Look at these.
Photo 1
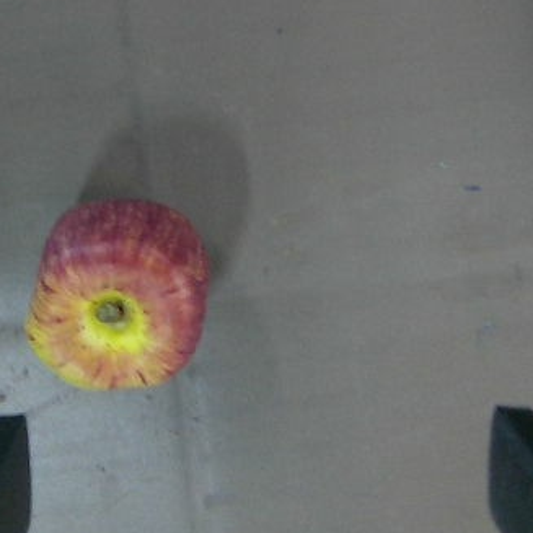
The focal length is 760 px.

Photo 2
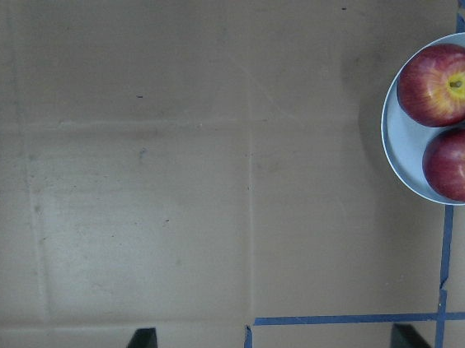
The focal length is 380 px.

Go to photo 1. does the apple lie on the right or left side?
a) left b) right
a
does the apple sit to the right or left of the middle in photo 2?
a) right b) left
a
